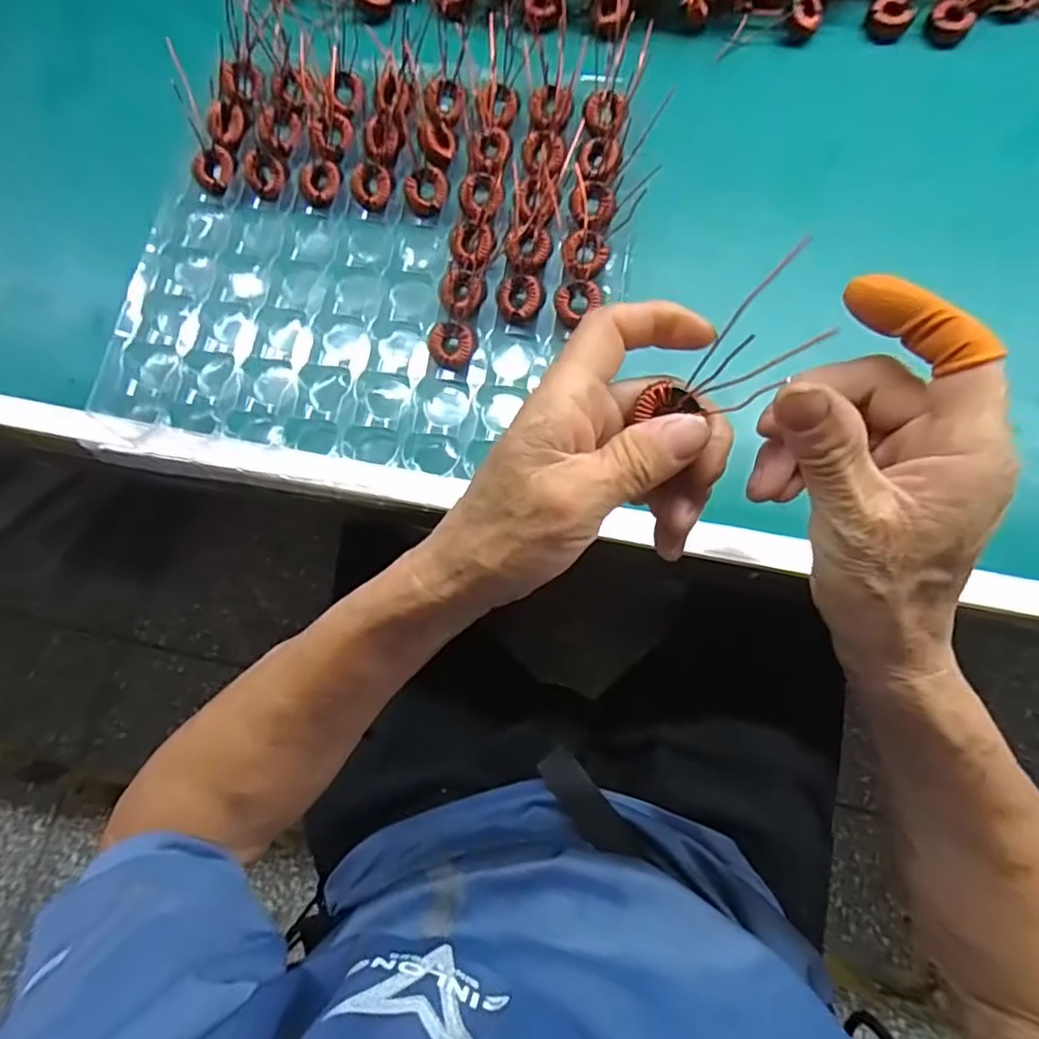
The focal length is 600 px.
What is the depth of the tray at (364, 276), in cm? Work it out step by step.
Endpoints: (161, 213), (616, 290)
True size ≈ 27.7 cm
Size in the image = √((616 − 161)² + (290 − 213)²) = 461 px
Depth = focal length × true size ÷ size in the image = 600 × 27.7 ÷ 461 = 36.1 cm
